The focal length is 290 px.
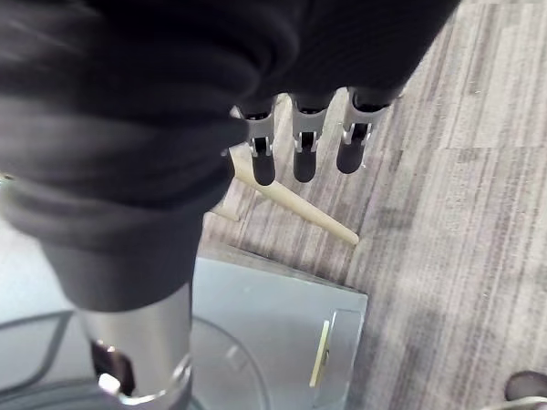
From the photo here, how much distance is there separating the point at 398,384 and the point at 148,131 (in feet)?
1.867

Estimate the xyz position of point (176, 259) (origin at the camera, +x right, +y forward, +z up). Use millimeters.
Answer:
(-22, 64, -12)

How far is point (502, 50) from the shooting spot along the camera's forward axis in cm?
57.3

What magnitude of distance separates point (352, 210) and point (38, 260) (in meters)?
0.562

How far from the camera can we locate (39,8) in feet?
0.122

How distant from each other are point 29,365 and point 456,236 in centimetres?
57.4

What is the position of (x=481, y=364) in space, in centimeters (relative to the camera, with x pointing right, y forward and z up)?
(30.1, 42.2, -23.2)

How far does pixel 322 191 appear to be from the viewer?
0.712 metres

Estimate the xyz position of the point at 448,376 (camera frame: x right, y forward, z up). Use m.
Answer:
(0.265, 0.439, -0.260)

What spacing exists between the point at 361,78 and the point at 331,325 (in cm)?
41.4

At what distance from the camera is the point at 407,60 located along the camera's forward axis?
0.080m

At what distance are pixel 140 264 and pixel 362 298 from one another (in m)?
0.507

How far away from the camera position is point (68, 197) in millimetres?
49

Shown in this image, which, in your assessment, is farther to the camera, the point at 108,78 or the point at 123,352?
the point at 123,352

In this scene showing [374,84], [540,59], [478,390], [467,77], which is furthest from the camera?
[467,77]

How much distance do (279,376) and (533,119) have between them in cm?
56.5

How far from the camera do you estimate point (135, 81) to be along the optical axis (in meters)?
0.044

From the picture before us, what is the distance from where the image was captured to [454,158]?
1.810 ft

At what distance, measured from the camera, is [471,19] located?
63.8 centimetres

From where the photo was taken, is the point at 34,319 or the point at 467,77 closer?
the point at 34,319

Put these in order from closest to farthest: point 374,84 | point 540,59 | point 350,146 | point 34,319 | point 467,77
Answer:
point 374,84, point 350,146, point 34,319, point 540,59, point 467,77

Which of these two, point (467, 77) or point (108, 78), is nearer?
point (108, 78)

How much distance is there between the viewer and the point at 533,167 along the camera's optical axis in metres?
0.474
